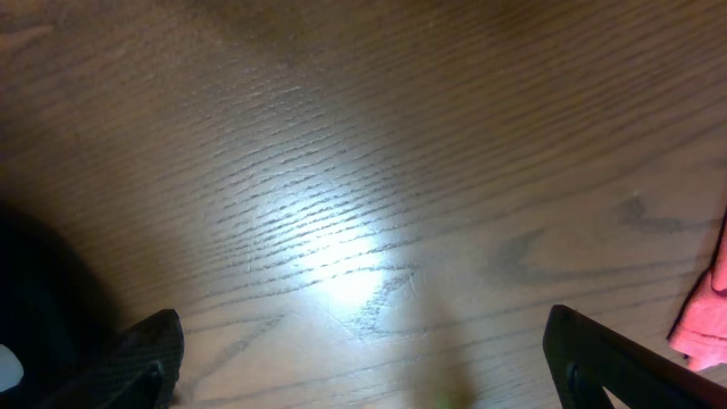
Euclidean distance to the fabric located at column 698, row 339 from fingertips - 274 mm
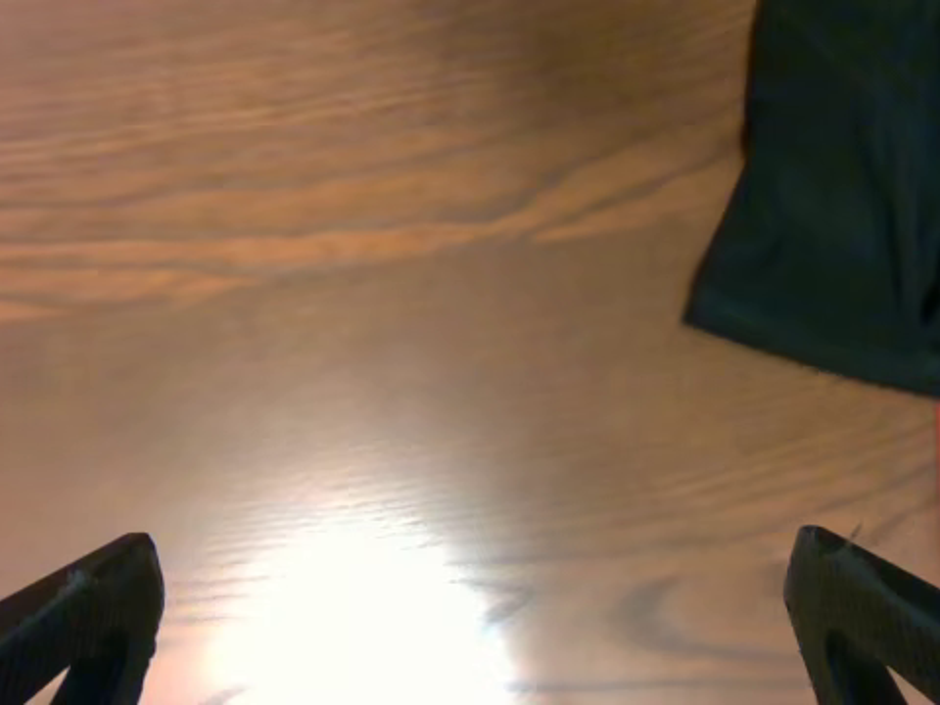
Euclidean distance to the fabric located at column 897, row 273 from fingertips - 316 mm
